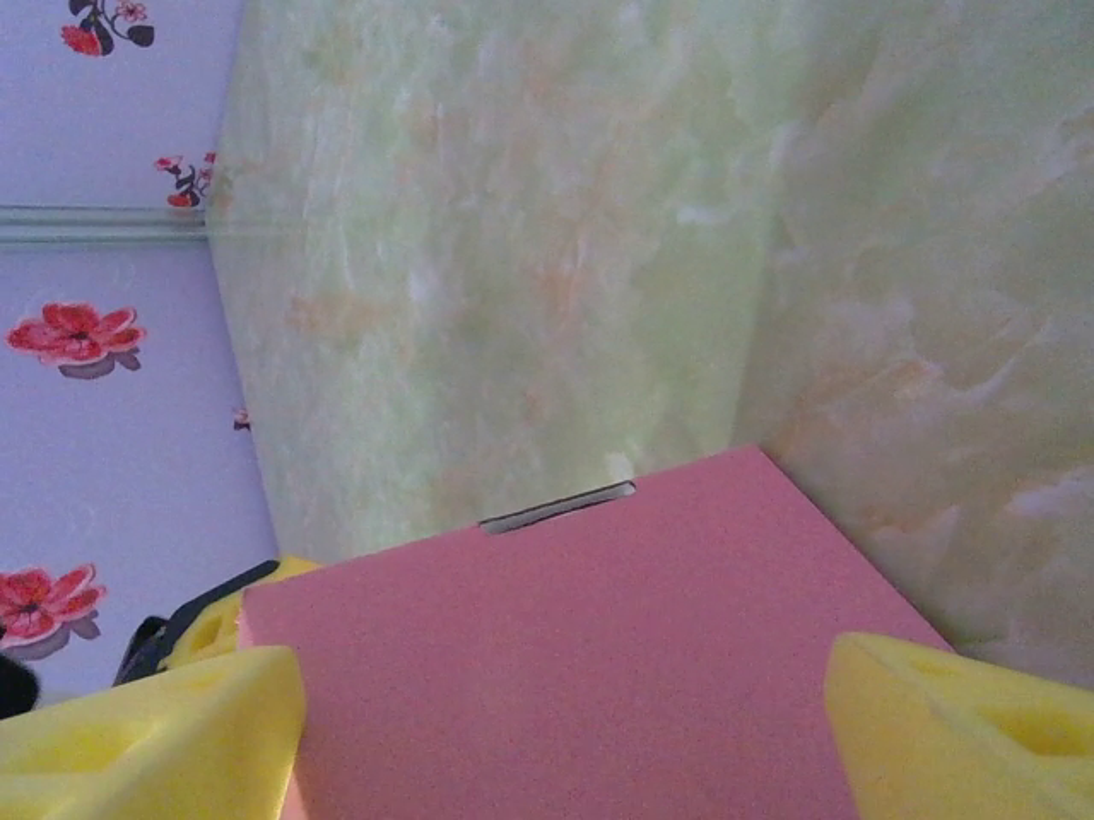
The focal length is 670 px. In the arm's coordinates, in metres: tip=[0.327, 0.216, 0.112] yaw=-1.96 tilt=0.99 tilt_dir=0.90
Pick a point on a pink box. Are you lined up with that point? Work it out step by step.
Pink box: pixel (612, 658)
Where the gripper would land, going straight down: (926, 516)
Error right in the image ≈ -0.010 m
Error up in the image ≈ -0.010 m
Image right, in the arm's axes = (cos(yaw), sin(yaw)) = (cos(-1.96), sin(-1.96)) = (-0.379, -0.925)
Image up, in the arm's axes = (-sin(yaw), cos(yaw)) = (0.925, -0.379)
Move = error right × image right + error up × image up = -0.010 × (-0.379, -0.925) + (-0.010) × (0.925, -0.379) = (-0.005, 0.013) m
Target = tip + move = (0.327, 0.216) + (-0.005, 0.013) = (0.322, 0.229) m
Distance to move = √((-0.005)² + 0.013²) = 0.014 m
Lined up (within 0.02 m)? 0.014 < 0.02, so yes
